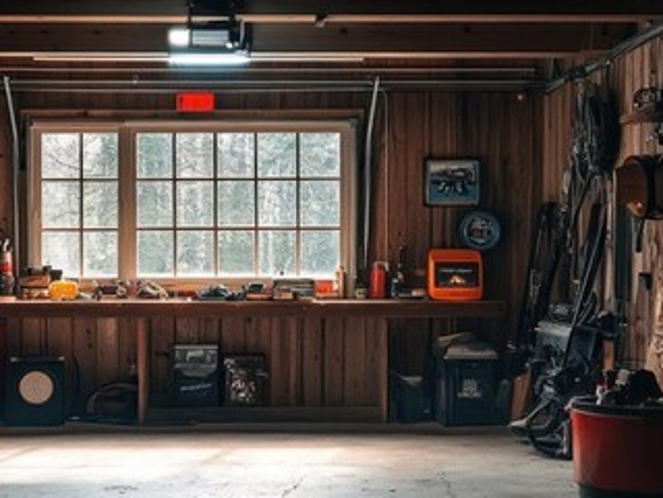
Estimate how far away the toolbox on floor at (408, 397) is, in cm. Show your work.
Opposite edges: (410, 374), (410, 423)
Real size ≈ 32.2 cm
Size in pixels = 423 - 374 = 49 px
Focal length ≈ 1320 px
Distance = focal length · real size / size in pixels = 1320 · 32.2 / 49 = 867.4 cm
